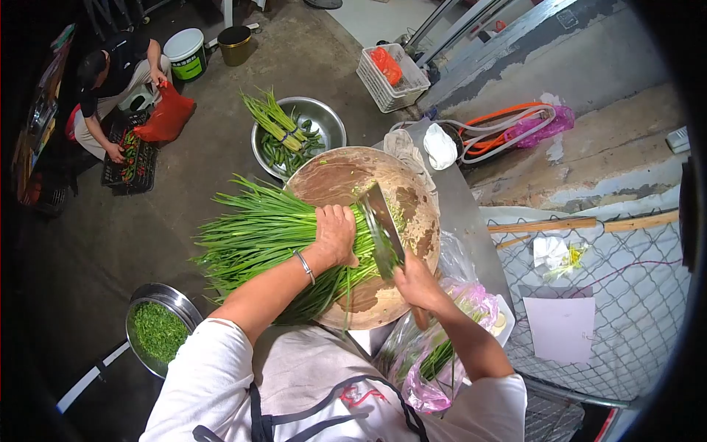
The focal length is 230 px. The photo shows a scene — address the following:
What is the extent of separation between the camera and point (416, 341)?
0.539 meters

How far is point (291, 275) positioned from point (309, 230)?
143mm

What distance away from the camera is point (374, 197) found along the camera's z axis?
47.3 centimetres

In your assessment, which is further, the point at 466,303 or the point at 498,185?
the point at 498,185

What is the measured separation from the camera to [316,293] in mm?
475

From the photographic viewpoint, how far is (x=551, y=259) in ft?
2.137

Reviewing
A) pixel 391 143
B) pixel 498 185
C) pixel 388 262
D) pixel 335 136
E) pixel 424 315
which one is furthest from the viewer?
pixel 335 136

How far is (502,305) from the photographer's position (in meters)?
0.703

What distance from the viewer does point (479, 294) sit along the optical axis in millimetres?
554

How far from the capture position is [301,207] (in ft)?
1.615

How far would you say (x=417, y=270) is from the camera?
15.25 inches

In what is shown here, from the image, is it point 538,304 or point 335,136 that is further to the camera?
point 335,136

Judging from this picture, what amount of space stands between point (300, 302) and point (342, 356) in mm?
227

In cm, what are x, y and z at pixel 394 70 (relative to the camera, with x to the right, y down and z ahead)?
(31.0, -101.0, 132.6)

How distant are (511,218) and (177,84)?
6.726ft

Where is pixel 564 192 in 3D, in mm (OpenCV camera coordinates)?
(784, -86, 546)

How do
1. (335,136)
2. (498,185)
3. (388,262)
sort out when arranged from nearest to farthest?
(388,262)
(498,185)
(335,136)

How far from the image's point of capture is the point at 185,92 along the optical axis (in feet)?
3.611

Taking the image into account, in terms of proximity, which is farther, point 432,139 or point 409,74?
point 409,74

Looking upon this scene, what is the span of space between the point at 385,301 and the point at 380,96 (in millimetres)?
1457

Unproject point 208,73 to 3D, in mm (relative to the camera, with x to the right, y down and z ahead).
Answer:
(-1030, -1041, 1177)

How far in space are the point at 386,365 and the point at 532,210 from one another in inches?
31.45

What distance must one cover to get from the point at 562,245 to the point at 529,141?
631mm
